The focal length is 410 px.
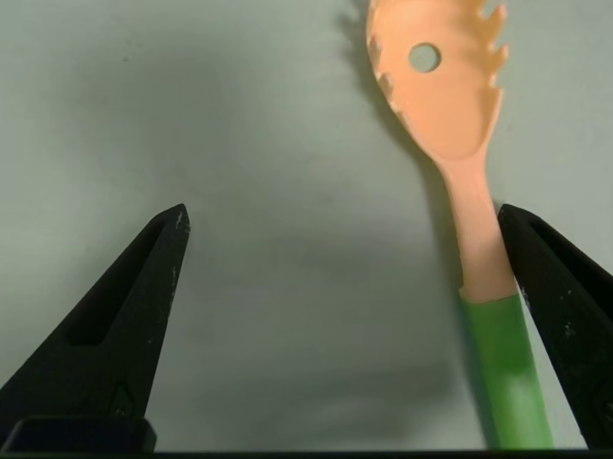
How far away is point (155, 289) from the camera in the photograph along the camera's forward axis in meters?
0.094

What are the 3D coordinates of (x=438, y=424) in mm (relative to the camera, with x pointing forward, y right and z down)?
(126, 41, 60)

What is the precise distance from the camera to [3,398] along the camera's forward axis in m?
0.063

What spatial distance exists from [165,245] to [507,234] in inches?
3.64

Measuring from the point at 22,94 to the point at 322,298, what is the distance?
122 mm

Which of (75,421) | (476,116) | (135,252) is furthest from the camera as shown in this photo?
(476,116)

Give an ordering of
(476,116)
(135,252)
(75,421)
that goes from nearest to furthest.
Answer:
1. (75,421)
2. (135,252)
3. (476,116)

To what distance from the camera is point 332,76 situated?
5.21 inches

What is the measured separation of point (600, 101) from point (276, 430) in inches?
5.71

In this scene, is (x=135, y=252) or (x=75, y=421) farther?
(x=135, y=252)

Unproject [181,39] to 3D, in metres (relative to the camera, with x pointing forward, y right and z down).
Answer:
(0.136, -0.041, -0.063)

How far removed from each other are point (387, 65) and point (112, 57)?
3.58 inches

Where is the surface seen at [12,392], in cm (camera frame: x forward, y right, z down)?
(6.4, -4.6, 2.6)

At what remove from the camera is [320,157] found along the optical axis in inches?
5.18

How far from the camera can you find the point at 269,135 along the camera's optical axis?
0.133 m

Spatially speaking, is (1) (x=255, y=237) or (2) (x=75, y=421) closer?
(2) (x=75, y=421)

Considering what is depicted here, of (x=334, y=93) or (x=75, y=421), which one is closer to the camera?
(x=75, y=421)

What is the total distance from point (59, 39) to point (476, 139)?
141mm

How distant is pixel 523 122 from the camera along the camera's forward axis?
128mm

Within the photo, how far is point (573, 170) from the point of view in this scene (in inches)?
4.98

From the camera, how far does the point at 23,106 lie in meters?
0.139

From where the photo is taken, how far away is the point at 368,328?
0.129 metres
